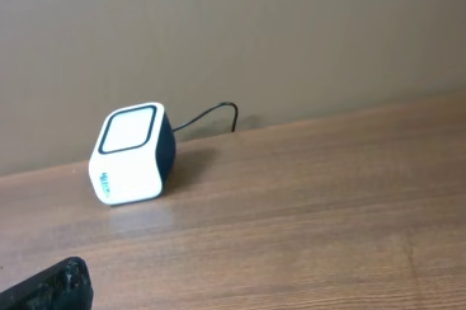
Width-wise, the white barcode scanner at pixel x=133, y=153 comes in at 10.9 centimeters.
